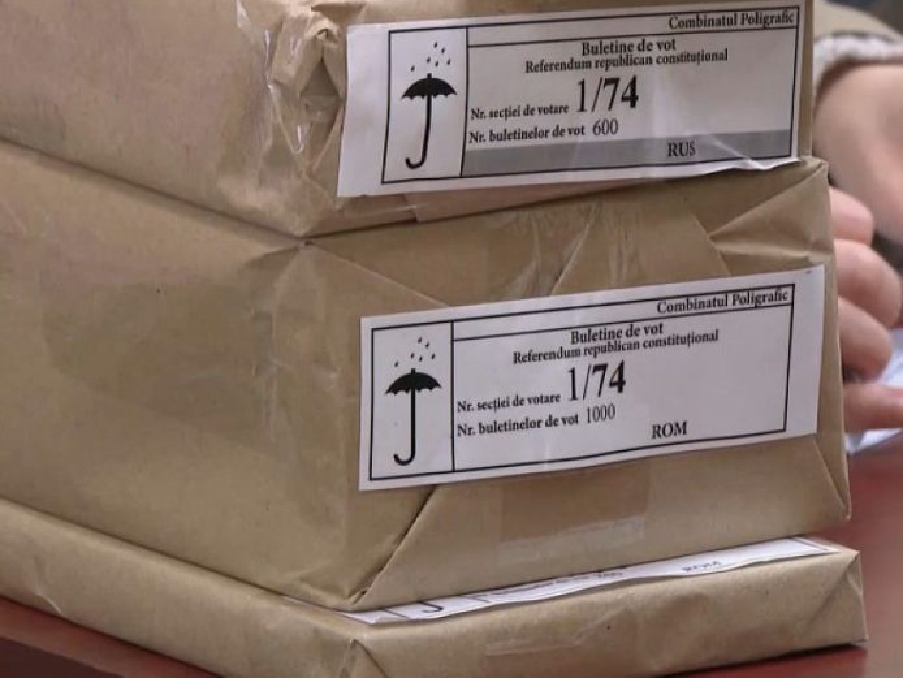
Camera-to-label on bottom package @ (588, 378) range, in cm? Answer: 108.7 cm
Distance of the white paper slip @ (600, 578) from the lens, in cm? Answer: 109.3 cm
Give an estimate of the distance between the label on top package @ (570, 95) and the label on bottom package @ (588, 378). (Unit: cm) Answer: 9.9 cm
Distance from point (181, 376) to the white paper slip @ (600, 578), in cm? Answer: 16.1 cm
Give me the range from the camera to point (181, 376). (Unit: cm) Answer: 108.1 cm
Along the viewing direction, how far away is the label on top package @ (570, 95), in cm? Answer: 107.0 cm
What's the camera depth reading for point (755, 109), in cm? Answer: 110.3 cm
